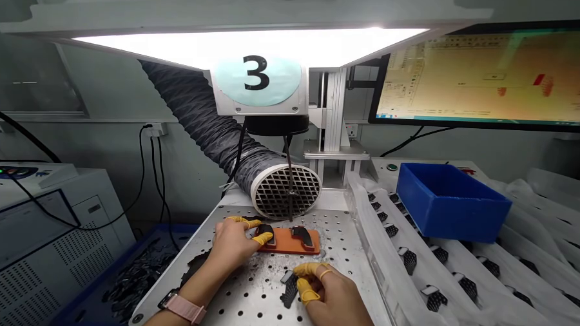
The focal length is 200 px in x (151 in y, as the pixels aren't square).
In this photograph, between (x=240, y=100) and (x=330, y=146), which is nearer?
(x=240, y=100)

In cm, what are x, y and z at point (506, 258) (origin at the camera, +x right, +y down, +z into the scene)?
(32.7, 18.9, 34.0)

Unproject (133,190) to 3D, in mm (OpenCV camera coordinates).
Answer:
(-831, 190, 1089)

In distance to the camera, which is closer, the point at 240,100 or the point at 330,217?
the point at 240,100

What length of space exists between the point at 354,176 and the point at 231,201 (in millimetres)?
343

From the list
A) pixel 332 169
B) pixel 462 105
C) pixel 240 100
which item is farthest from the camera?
pixel 332 169

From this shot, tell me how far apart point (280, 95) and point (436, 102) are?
43.1 cm

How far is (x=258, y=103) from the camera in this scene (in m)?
0.197

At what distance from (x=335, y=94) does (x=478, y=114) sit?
0.323 m

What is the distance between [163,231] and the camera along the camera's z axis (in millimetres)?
1231

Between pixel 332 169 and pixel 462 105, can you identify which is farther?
pixel 332 169

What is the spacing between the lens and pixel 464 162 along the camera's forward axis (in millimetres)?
665

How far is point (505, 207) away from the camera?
0.312 m

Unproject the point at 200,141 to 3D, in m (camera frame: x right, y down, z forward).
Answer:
(-0.259, -0.085, 0.574)

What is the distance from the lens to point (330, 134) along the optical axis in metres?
0.544

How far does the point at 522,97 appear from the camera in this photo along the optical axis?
1.348 ft

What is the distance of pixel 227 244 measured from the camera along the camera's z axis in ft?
1.027

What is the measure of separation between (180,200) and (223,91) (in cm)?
138.1

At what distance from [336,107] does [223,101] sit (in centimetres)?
36.9

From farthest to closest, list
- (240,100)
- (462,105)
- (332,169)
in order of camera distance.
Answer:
(332,169)
(462,105)
(240,100)

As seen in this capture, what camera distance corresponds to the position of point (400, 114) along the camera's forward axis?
0.470 meters

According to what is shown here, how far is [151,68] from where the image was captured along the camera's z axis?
0.504 m

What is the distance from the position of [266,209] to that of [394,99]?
0.433 meters
